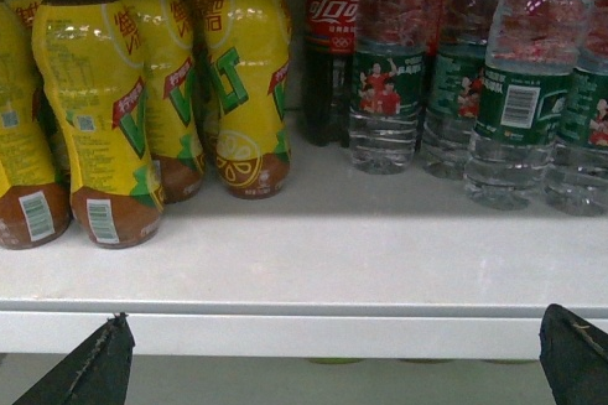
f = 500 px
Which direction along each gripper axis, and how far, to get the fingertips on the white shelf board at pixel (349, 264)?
right: 1.5in, down: 5.4in and forward: 8.7in
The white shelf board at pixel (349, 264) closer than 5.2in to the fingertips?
no
